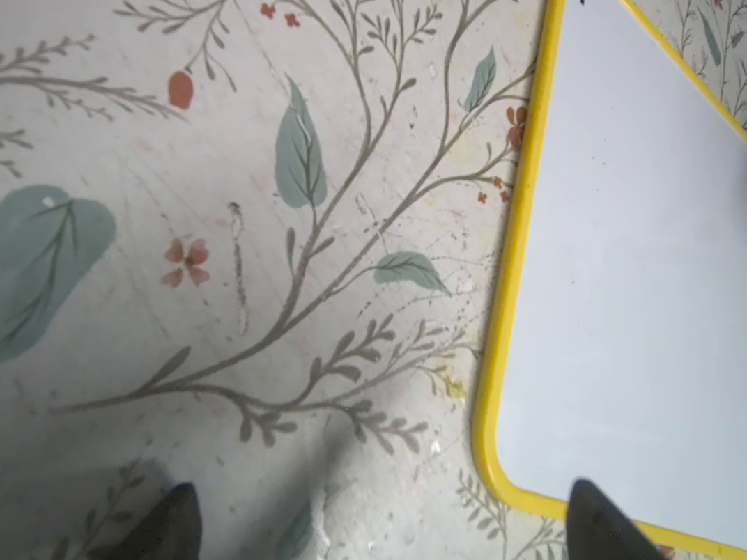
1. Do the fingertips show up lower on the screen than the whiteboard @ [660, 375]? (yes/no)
Yes
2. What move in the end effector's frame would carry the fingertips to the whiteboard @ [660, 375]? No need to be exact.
0.12 meters right, then 0.05 meters down, then 0.09 meters forward
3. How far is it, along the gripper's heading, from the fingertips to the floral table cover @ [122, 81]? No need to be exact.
0.04 meters
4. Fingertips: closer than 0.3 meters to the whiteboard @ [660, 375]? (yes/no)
Yes
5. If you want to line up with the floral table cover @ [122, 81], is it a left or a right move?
Left
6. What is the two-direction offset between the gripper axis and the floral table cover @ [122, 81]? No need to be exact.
0.06 meters left, then 0.07 meters up
